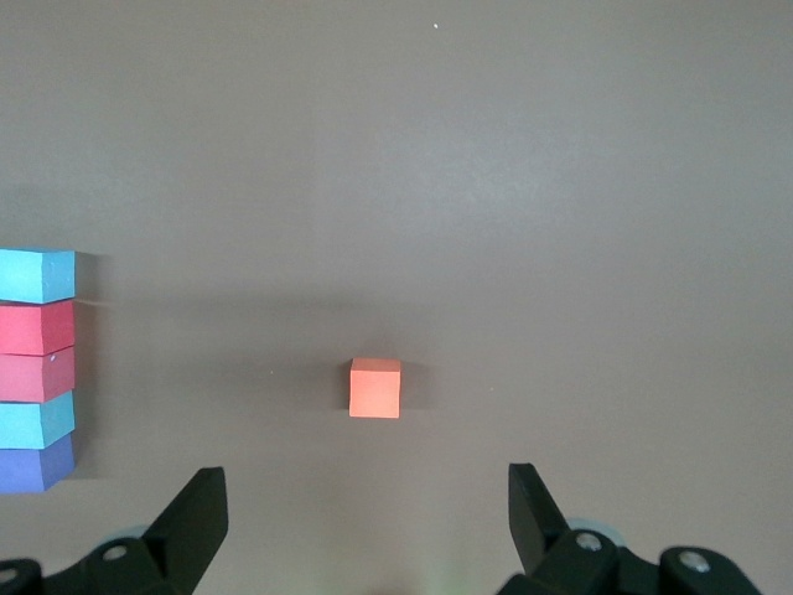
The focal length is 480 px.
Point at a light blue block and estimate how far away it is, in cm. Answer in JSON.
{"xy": [29, 424], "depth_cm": 58.8}
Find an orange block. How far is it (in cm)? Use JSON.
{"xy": [376, 378], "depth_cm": 58.9}
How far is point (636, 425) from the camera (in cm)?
66.4
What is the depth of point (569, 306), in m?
0.638
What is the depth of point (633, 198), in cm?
61.7
